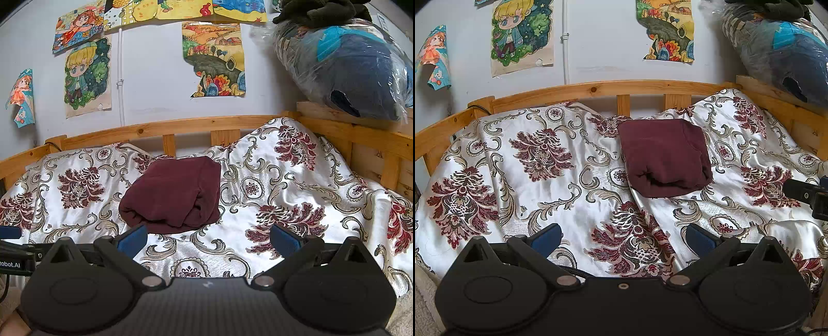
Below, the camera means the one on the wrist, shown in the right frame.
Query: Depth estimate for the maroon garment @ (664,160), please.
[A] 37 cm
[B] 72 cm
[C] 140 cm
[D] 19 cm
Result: [A] 37 cm
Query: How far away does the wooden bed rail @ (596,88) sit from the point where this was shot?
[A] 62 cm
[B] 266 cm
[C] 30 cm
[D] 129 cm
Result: [A] 62 cm
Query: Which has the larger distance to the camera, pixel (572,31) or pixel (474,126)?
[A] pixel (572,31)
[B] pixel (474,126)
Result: [A] pixel (572,31)
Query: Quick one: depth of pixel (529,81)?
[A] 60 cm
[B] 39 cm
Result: [A] 60 cm
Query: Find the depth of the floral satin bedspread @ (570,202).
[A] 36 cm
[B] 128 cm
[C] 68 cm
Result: [A] 36 cm
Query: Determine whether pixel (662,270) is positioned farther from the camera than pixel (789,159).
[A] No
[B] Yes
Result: [A] No
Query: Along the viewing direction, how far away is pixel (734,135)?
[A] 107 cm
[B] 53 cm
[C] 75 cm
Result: [B] 53 cm
